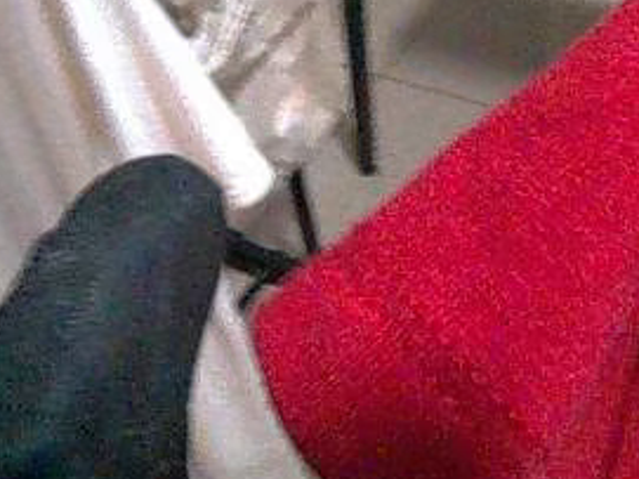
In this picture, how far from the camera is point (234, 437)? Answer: 84.1 centimeters
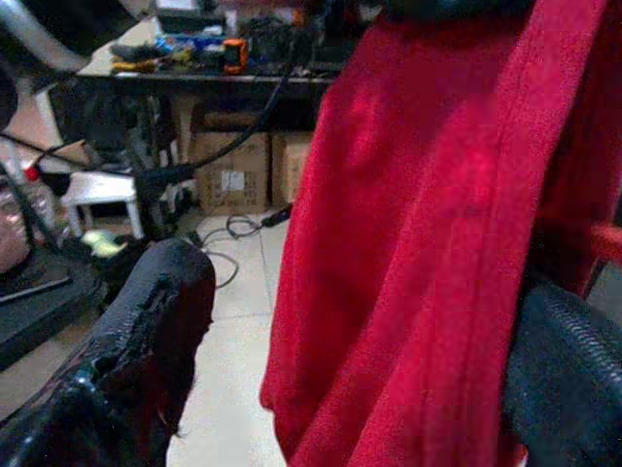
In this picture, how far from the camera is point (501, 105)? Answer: 7.2 centimeters
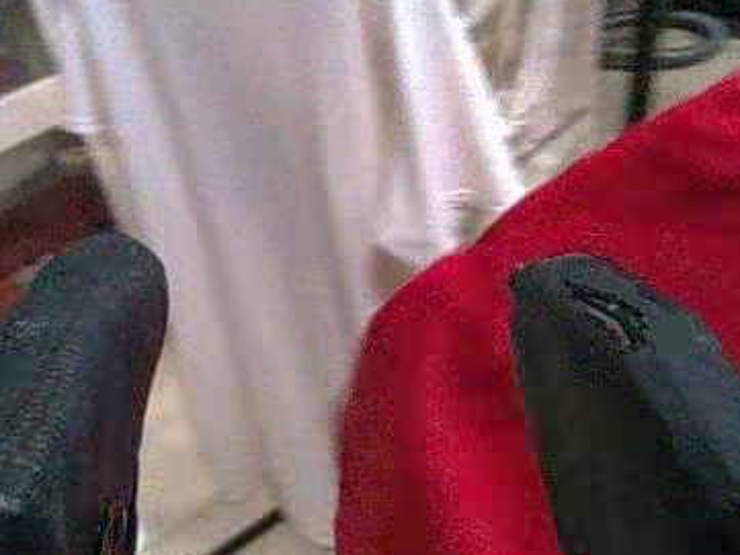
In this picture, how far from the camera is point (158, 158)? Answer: 68.4 centimeters
